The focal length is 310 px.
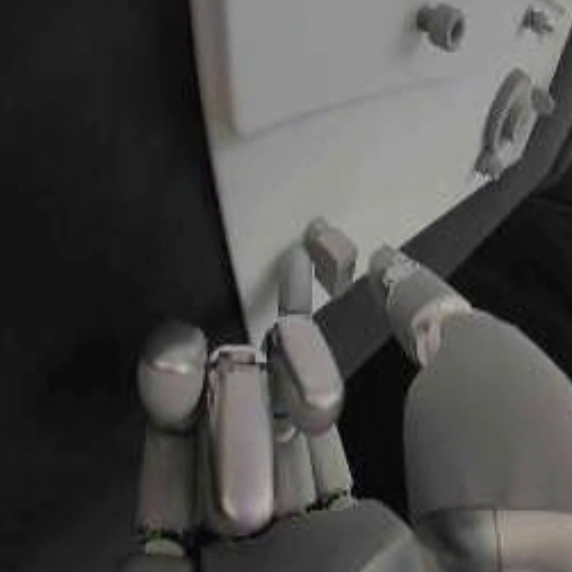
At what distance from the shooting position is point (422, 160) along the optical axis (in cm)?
17.1

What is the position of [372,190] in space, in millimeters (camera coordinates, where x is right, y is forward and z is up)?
(44, 156, 41)

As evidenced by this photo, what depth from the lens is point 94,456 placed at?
13.3 centimetres

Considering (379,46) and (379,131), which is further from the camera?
(379,131)

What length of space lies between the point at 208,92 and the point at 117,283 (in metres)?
0.060

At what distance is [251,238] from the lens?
0.124 meters

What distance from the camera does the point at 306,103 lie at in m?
0.088

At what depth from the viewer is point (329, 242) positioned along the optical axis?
0.128 meters

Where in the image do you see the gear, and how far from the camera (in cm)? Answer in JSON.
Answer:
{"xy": [509, 119], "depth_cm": 18.6}

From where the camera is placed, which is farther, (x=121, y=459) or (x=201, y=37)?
(x=121, y=459)

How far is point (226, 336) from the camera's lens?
15.4cm

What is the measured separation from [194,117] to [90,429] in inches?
4.55

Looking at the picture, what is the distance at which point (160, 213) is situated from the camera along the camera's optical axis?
0.334 ft

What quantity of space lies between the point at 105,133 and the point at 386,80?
9.2 cm

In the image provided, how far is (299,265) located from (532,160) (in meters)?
0.481

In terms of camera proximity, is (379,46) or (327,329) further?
(327,329)

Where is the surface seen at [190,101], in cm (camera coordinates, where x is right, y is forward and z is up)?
(-3.1, 8.8, 4.5)

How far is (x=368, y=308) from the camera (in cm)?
25.7
